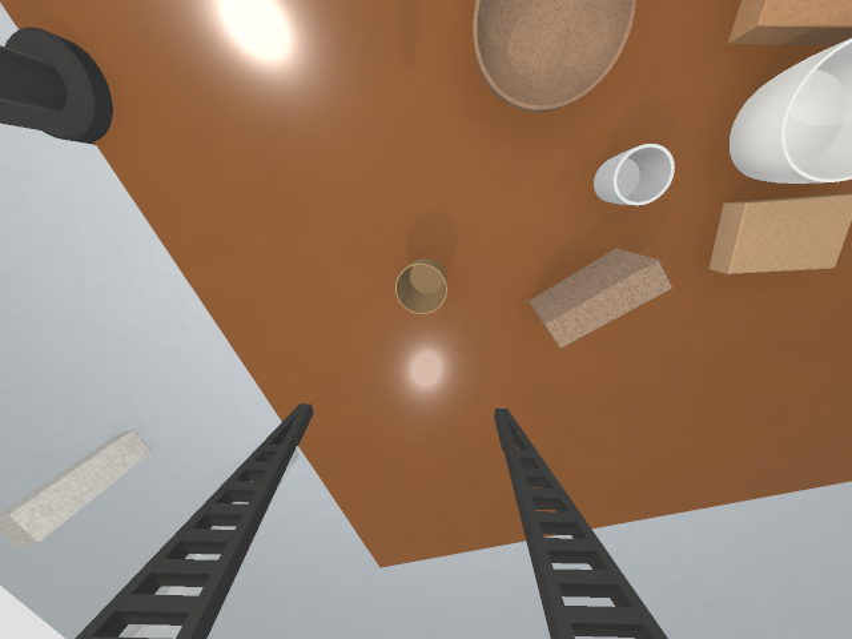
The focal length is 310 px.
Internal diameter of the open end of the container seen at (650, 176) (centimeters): 4.0
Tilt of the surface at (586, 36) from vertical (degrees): 57
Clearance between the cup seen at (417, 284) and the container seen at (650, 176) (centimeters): 15.6
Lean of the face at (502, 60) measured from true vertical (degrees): 61
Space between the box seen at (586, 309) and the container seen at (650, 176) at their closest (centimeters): 4.2
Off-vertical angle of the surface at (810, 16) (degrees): 90
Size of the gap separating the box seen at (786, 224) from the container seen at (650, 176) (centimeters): 7.9
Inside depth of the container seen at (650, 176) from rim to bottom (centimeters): 4.1
